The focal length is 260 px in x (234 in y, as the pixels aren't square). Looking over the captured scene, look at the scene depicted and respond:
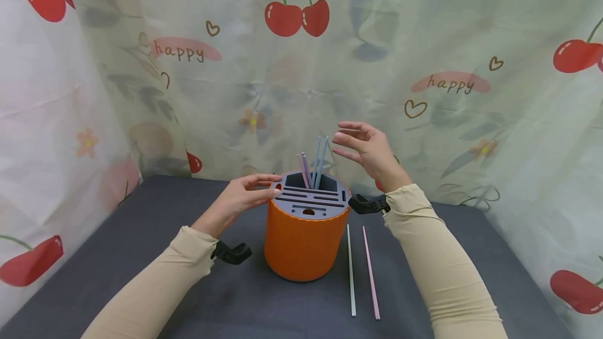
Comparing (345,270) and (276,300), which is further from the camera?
(345,270)

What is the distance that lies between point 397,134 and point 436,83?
150mm

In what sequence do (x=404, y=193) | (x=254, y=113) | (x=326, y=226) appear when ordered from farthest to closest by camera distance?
(x=254, y=113) → (x=326, y=226) → (x=404, y=193)

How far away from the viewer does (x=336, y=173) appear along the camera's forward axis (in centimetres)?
76.5

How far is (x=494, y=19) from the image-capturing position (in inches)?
19.79

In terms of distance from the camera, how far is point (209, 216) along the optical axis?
0.40 meters

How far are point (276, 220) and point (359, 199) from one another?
0.14 metres

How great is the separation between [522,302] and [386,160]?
1.608 feet

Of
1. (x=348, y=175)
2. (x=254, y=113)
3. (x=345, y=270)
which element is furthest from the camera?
(x=348, y=175)

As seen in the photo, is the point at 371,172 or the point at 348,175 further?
the point at 348,175

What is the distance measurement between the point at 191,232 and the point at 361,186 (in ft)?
1.64

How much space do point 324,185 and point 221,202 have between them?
196mm

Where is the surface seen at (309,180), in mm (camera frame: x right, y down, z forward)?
(14, 22, 461)

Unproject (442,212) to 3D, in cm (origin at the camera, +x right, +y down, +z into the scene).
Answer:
(42.7, 14.5, 77.9)

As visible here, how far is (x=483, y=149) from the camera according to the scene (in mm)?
678

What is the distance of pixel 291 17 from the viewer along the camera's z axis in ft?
1.75

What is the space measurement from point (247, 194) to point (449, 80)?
20.17 inches

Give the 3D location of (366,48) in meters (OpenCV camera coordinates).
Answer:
(0.139, -0.286, 0.554)

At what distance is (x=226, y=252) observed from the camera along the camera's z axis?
401 mm

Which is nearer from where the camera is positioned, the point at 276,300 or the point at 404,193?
the point at 404,193

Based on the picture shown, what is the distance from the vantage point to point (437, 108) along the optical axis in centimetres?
61.2

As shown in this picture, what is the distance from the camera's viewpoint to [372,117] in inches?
24.96

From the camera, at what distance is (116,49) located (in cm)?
60.3
